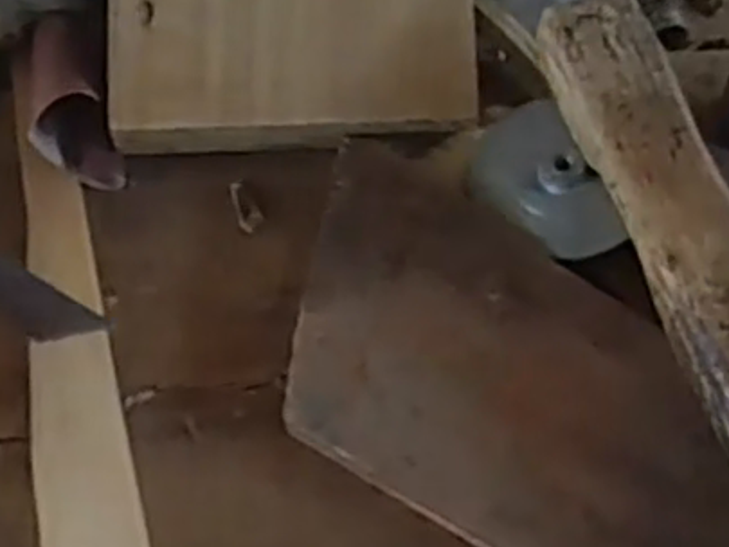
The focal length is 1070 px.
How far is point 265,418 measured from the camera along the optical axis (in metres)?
0.488

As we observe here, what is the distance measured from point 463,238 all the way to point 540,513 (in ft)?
0.444

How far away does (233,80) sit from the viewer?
0.531 metres

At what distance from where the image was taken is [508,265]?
503 mm

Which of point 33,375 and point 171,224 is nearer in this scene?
point 33,375

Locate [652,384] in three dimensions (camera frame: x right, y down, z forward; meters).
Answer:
(0.126, 0.048, 0.468)

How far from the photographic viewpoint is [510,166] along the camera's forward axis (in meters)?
0.540

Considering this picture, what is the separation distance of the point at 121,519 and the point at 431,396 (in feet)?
0.458

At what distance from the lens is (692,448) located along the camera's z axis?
1.496 ft

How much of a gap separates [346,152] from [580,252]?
12.8 cm

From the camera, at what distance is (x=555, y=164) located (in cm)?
53.0

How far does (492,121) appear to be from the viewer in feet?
1.861

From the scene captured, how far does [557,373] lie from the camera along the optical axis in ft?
1.554

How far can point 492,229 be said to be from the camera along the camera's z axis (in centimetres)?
51.5

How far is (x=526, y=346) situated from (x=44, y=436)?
8.40 inches

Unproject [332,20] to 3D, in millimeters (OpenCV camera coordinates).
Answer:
(-16, -130, 542)

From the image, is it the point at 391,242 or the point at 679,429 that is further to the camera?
the point at 391,242

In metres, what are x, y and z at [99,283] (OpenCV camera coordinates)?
(-0.128, 0.004, 0.527)

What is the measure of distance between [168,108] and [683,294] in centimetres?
25.9

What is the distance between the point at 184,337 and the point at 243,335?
2.8 cm
